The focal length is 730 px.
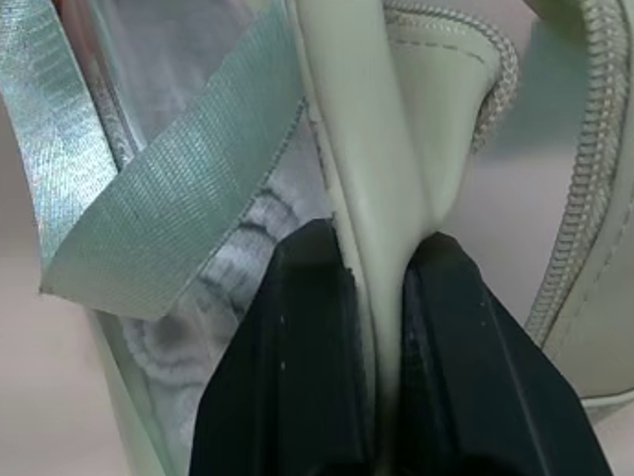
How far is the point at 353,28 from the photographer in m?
0.086

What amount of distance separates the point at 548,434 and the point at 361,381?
1.7 cm

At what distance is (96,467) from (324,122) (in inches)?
5.62

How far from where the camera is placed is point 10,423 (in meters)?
0.192

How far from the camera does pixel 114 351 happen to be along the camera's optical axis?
0.207 metres

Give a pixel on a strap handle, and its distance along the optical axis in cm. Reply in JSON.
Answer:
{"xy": [140, 206], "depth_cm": 11.9}

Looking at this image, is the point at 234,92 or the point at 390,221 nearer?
the point at 390,221

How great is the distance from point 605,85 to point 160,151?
6.5 cm

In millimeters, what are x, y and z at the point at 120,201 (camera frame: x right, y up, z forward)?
(-33, 6, 120)

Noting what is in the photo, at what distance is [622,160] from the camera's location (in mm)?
89

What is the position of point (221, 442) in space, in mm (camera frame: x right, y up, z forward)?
(-8, -18, 64)

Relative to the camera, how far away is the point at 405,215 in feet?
0.254

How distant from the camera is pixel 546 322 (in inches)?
3.95

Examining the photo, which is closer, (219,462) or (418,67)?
(219,462)

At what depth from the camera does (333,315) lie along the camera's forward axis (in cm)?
7.1

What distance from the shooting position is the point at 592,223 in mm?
93

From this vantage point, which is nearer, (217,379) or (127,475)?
(217,379)
